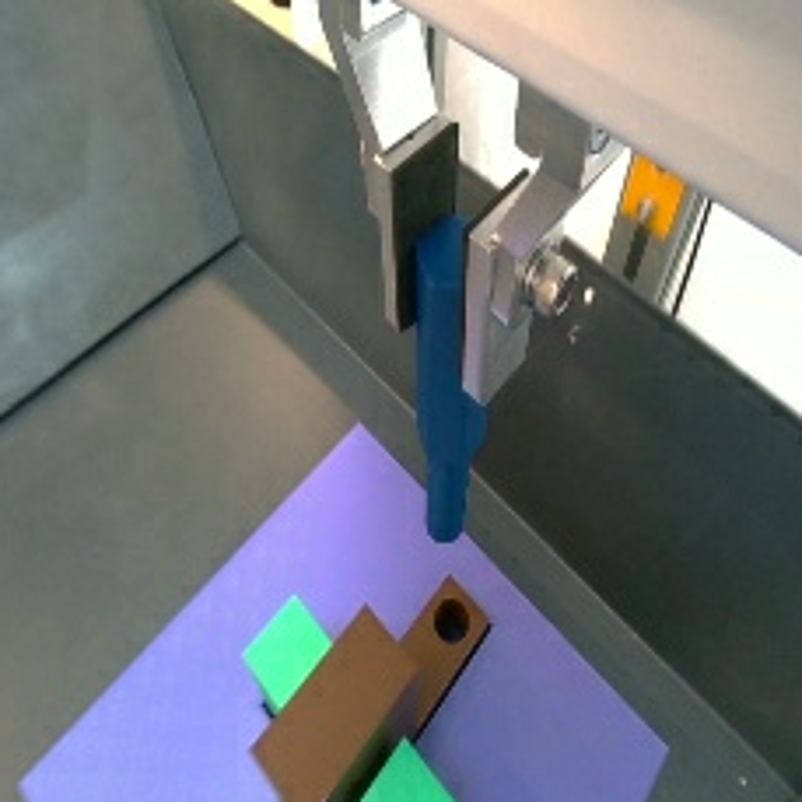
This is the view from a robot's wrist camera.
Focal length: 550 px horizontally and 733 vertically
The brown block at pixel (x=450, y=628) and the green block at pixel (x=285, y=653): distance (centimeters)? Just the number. 10.5
